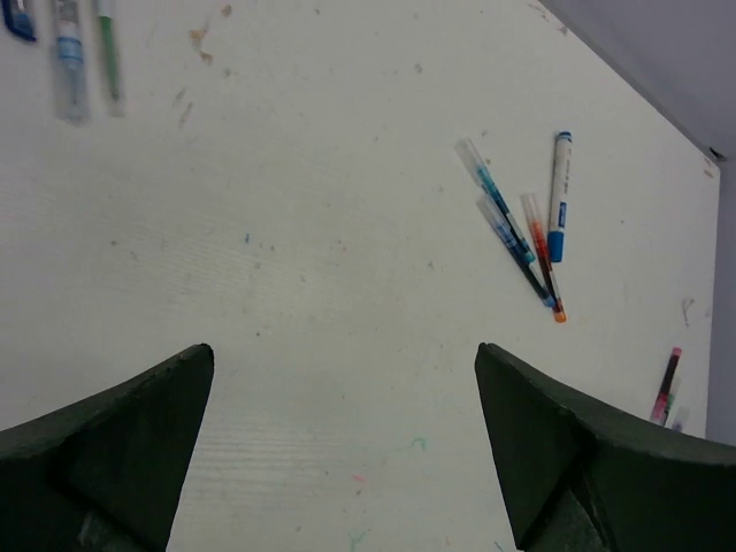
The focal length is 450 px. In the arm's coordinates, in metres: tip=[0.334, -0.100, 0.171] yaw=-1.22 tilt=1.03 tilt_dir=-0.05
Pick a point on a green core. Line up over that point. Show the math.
Green core: at (107, 52)
Where the gripper would land: (221, 332)
Error right in the image: about -0.070 m
Error up in the image: about 0.162 m
Image right, in the arm's axes = (cos(yaw), sin(yaw)) = (cos(-1.22), sin(-1.22)) = (0.344, -0.939)
Image up, in the arm's axes = (-sin(yaw), cos(yaw)) = (0.939, 0.344)
Move = error right * image right + error up * image up = -0.070 * (0.344, -0.939) + 0.162 * (0.939, 0.344) = (0.128, 0.121) m
Goal = tip + move = (0.334, -0.100) + (0.128, 0.121) = (0.462, 0.021) m
Length of the move = sqrt(0.128^2 + 0.121^2) = 0.176 m
Lined up to begin with (within 0.02 m)? 0.176 >= 0.02, so no
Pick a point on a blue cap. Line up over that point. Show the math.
Blue cap: at (556, 244)
Where the gripper would land: (221, 332)
Error right in the image: about 0.336 m
Error up in the image: about 0.082 m
Image right, in the arm's axes = (cos(yaw), sin(yaw)) = (cos(-1.22), sin(-1.22)) = (0.344, -0.939)
Image up, in the arm's axes = (-sin(yaw), cos(yaw)) = (0.939, 0.344)
Move = error right * image right + error up * image up = 0.336 * (0.344, -0.939) + 0.082 * (0.939, 0.344) = (0.193, -0.287) m
Goal = tip + move = (0.334, -0.100) + (0.193, -0.287) = (0.527, -0.387) m
Length of the move = sqrt(0.193^2 + (-0.287)^2) = 0.346 m
Lined up to begin with (within 0.02 m)? 0.346 >= 0.02, so no
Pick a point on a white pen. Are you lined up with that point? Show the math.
White pen: at (560, 183)
Where the gripper would land: (221, 332)
Error right in the image: about 0.348 m
Error up in the image: about 0.148 m
Image right, in the arm's axes = (cos(yaw), sin(yaw)) = (cos(-1.22), sin(-1.22)) = (0.344, -0.939)
Image up, in the arm's axes = (-sin(yaw), cos(yaw)) = (0.939, 0.344)
Move = error right * image right + error up * image up = 0.348 * (0.344, -0.939) + 0.148 * (0.939, 0.344) = (0.259, -0.276) m
Goal = tip + move = (0.334, -0.100) + (0.259, -0.276) = (0.593, -0.376) m
Length of the move = sqrt(0.259^2 + (-0.276)^2) = 0.378 m
Lined up (within 0.02 m)? 0.378 >= 0.02, so no
